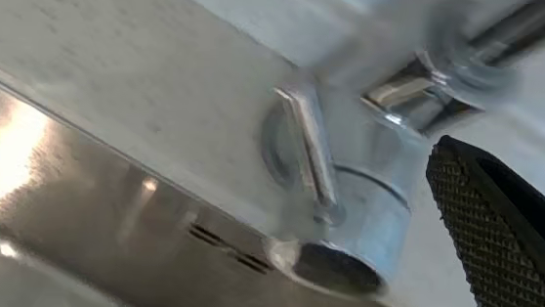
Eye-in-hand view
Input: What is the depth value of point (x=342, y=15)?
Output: Approximately 33 centimetres.
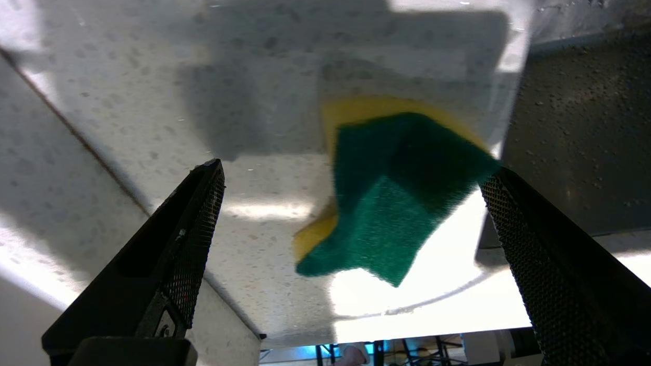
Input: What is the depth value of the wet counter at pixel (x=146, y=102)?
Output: Approximately 12 centimetres.
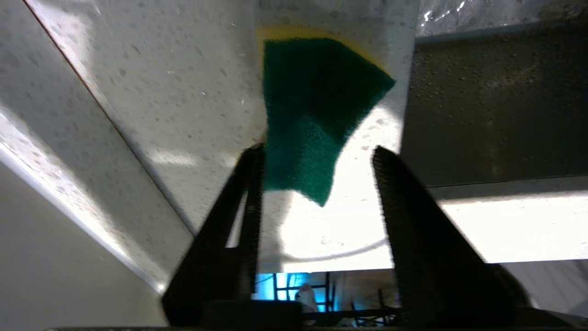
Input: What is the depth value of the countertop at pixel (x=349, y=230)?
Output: Approximately 23 centimetres.
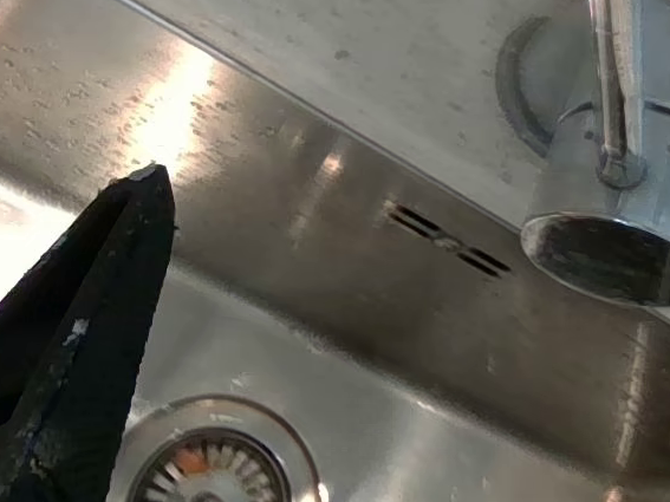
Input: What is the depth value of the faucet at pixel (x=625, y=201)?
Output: Approximately 17 centimetres.
